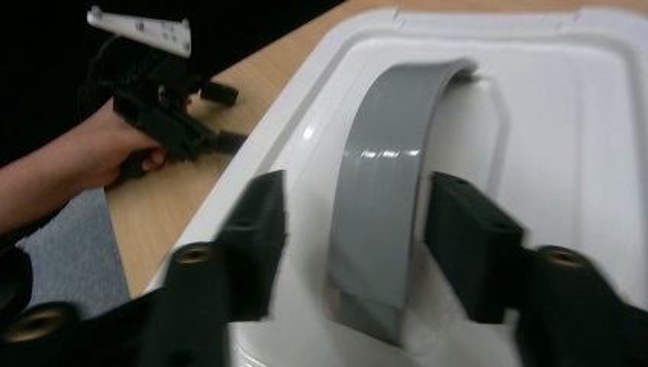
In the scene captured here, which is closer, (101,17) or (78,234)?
(101,17)

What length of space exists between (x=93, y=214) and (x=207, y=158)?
116.7 cm

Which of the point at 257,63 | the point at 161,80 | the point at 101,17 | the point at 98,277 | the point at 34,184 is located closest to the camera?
the point at 101,17

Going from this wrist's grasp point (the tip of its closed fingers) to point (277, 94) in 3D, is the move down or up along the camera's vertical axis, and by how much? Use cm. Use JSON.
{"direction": "up", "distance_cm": 11.3}

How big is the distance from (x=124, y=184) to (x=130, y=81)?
4.95 inches

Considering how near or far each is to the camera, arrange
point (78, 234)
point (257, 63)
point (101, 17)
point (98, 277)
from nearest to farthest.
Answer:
point (101, 17) → point (257, 63) → point (98, 277) → point (78, 234)

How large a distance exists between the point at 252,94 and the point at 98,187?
0.658ft

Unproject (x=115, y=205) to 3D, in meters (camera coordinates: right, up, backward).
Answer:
(-0.218, -0.024, -0.347)

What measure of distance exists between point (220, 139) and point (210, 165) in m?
0.047

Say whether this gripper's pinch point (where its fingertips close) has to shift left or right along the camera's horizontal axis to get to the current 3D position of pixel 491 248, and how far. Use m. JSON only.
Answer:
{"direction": "right", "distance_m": 0.027}

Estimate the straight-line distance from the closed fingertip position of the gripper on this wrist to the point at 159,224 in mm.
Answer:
266

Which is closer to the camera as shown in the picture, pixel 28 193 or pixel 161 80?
pixel 161 80

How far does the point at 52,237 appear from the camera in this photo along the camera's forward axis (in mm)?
1221

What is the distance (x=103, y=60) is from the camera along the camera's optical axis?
313 millimetres

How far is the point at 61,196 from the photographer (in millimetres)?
340

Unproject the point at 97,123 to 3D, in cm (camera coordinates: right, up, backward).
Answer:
(-22.2, 5.9, -32.4)

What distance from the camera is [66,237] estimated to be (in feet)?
3.952

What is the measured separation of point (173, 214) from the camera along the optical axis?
0.321 m

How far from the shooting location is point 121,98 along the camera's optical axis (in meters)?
0.290

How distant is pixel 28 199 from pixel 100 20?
0.646 feet

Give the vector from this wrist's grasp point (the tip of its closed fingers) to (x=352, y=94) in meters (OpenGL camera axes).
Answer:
(0.017, 0.086, -0.186)

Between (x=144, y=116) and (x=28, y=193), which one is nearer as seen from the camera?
(x=144, y=116)

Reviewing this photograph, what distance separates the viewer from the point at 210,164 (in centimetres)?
35.2

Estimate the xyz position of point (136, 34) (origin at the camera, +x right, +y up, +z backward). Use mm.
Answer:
(-152, 121, -269)

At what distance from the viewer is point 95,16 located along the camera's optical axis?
0.830 ft

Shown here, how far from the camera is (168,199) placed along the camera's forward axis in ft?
1.101

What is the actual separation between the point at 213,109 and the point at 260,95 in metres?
0.062
